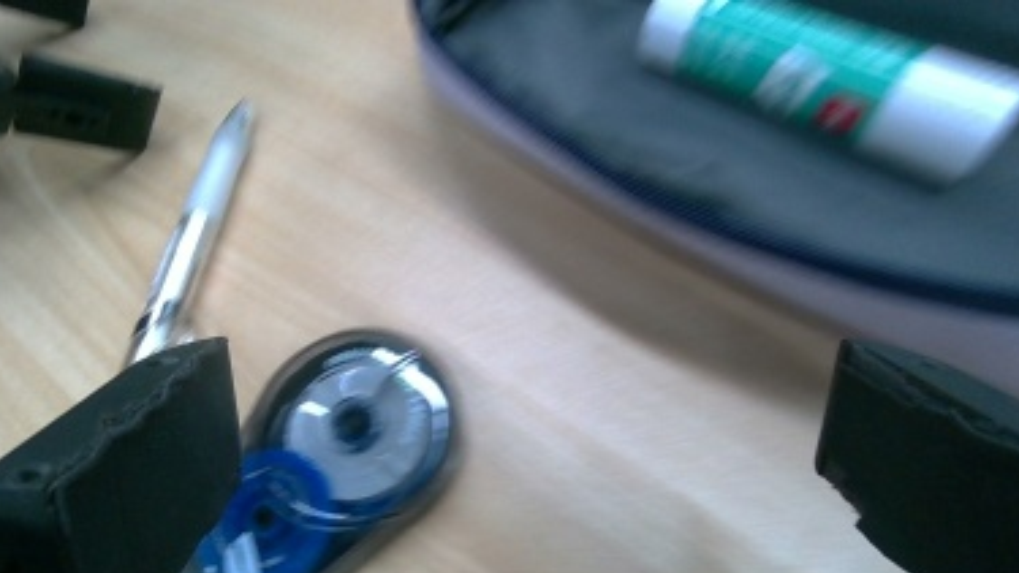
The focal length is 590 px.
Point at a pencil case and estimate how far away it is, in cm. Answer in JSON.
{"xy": [558, 77], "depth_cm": 18.4}
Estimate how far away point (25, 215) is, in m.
0.200
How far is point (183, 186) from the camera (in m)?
0.198
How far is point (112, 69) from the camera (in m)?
0.236
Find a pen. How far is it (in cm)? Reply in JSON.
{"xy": [161, 324], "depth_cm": 15.9}
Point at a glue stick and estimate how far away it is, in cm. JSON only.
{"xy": [922, 104], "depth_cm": 14.9}
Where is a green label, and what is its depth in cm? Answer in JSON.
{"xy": [813, 66], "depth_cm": 15.8}
